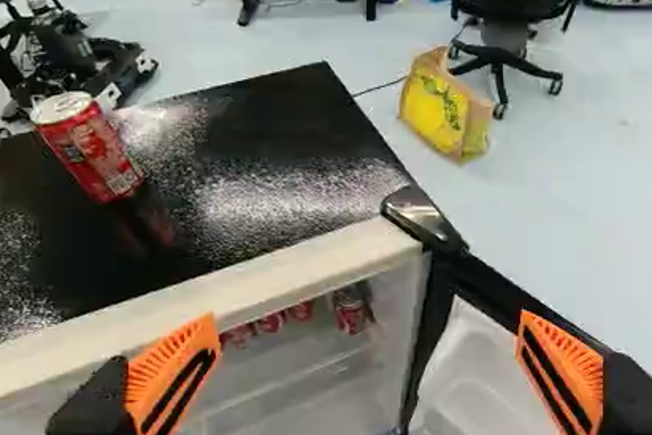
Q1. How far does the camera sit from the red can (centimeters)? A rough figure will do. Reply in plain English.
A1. The camera is separated from the red can by 37 cm.

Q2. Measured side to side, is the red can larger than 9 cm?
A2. no

